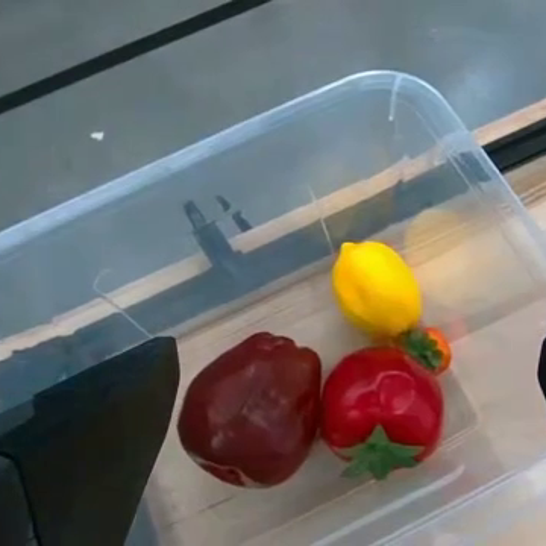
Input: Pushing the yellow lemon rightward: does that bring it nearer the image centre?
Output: No.
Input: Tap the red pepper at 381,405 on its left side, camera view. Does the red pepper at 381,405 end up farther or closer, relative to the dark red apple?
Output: Farther.
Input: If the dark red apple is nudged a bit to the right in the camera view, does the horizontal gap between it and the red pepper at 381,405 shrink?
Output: Yes.
